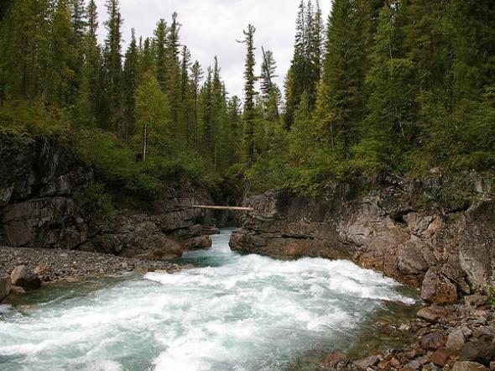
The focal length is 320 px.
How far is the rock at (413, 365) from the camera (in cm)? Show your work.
Opposite edges: (404, 365), (421, 365)
True span ≈ 38.0 cm
Span in pixels = 421 − 404 = 17 px
Distance from the camera = focal length × true span ÷ span in pixels = 320 × 38.0 ÷ 17 = 715.3 cm
